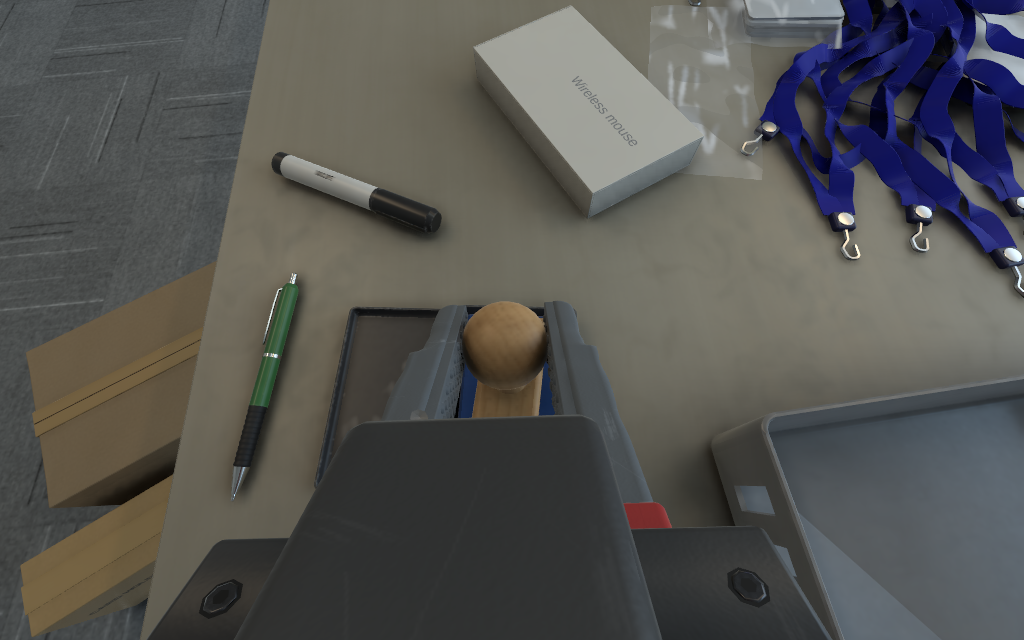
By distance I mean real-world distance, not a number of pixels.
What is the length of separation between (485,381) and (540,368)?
0.065ft

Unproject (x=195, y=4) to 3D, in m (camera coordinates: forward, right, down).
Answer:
(1.614, -1.240, -1.236)

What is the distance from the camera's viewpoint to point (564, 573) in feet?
0.11

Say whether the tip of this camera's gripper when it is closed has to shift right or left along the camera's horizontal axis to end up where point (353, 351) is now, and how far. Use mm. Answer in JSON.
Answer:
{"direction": "left", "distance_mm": 98}

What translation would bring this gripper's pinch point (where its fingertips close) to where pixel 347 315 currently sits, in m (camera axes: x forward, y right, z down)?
(0.104, -0.106, -0.004)

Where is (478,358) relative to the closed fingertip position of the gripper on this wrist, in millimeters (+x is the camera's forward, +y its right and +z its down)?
(-31, -9, 12)

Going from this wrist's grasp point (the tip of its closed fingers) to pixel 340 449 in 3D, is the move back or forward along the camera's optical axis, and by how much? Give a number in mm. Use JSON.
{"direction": "back", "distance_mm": 122}

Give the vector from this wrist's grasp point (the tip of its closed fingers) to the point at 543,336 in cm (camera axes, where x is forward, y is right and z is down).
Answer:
(-2.6, 1.3, 0.5)

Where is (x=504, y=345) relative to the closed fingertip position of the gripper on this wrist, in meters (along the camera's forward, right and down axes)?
(-0.033, 0.000, 0.008)

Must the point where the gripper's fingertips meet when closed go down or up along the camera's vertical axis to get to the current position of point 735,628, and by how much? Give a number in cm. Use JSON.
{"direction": "down", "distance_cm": 3.5}

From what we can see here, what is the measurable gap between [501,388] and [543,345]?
0.071 ft

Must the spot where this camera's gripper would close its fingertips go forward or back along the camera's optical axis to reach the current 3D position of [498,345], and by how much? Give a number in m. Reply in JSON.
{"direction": "back", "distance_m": 0.033}

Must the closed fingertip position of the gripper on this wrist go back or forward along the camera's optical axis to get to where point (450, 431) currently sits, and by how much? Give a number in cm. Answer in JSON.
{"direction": "back", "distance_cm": 12.1}

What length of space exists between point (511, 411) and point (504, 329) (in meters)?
0.06

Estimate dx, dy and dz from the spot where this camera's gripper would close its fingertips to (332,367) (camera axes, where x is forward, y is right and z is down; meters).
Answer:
(0.091, -0.111, 0.029)

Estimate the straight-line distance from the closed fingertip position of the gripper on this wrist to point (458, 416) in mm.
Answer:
88

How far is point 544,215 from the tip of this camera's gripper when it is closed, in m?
0.15

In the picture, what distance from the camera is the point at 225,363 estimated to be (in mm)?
263

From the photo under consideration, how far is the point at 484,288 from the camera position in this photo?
0.907 ft

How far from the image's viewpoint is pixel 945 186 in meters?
0.28
